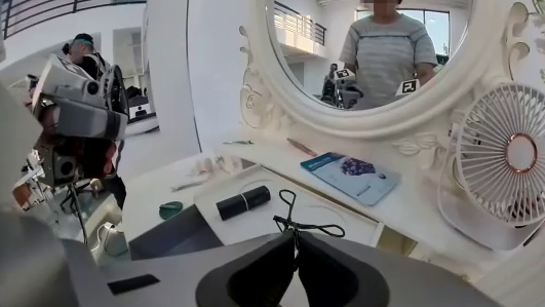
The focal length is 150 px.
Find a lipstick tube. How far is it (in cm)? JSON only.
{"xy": [244, 201], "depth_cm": 19.8}
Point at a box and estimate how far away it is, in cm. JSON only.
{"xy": [211, 189], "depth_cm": 23.4}
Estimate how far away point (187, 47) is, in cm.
76.7
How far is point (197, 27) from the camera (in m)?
0.622
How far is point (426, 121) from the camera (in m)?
0.192
